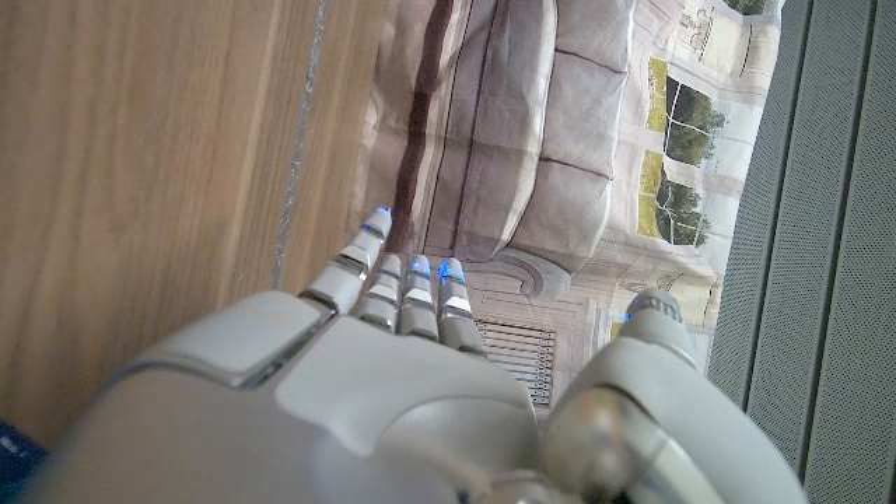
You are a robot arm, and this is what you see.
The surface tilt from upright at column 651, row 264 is 7 degrees.
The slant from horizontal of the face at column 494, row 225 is 89 degrees.
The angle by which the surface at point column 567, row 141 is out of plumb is 5 degrees.
